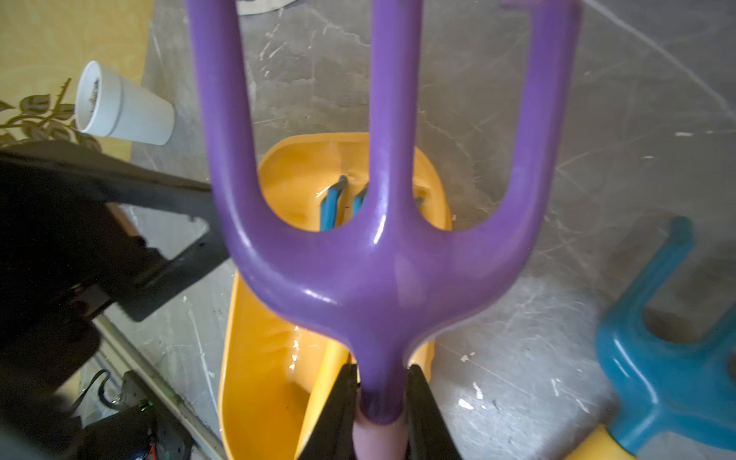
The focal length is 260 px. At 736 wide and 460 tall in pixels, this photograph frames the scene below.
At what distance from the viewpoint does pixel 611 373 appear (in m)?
0.138

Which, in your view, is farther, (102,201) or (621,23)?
(621,23)

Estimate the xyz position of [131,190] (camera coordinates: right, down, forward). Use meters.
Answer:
(-0.078, -0.012, 0.083)

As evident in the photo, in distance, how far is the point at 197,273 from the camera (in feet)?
0.318

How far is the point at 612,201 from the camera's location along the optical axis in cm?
15.4

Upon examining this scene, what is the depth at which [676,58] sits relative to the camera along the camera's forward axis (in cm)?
14.4

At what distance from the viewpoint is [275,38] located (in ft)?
1.028

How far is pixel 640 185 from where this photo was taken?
148 mm

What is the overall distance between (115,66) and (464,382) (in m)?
0.772

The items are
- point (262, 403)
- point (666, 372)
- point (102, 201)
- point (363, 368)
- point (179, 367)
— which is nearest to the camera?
point (363, 368)

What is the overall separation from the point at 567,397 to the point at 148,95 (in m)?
0.588

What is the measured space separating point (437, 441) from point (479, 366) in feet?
0.460

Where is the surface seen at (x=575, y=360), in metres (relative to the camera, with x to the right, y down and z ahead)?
(0.123, 0.073, 0.157)

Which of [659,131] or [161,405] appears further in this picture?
[161,405]

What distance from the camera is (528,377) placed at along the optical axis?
6.62 inches

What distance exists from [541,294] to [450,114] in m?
0.138

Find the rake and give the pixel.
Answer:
(382, 279)

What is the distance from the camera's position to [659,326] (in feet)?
0.465
